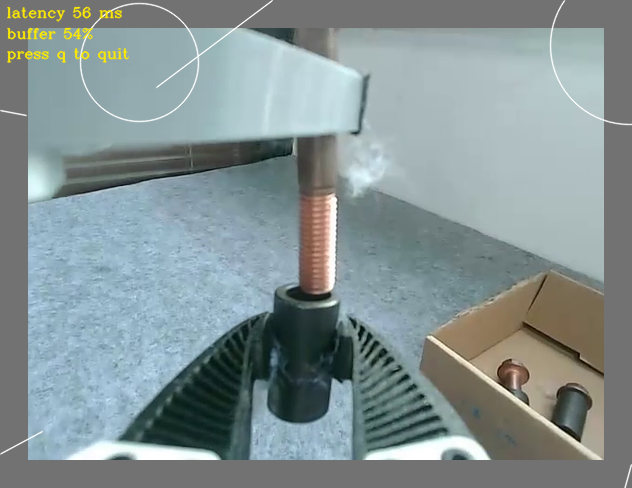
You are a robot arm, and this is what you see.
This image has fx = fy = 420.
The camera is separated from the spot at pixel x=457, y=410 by 25.7 cm.
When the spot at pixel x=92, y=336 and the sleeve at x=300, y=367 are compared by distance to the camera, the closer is the sleeve at x=300, y=367.
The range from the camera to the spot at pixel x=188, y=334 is 33.9 cm.
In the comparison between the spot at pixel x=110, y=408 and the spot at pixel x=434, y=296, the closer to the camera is the spot at pixel x=110, y=408.
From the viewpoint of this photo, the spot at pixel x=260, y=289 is 39.8 cm away.
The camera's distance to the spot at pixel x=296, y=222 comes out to 53.6 cm.
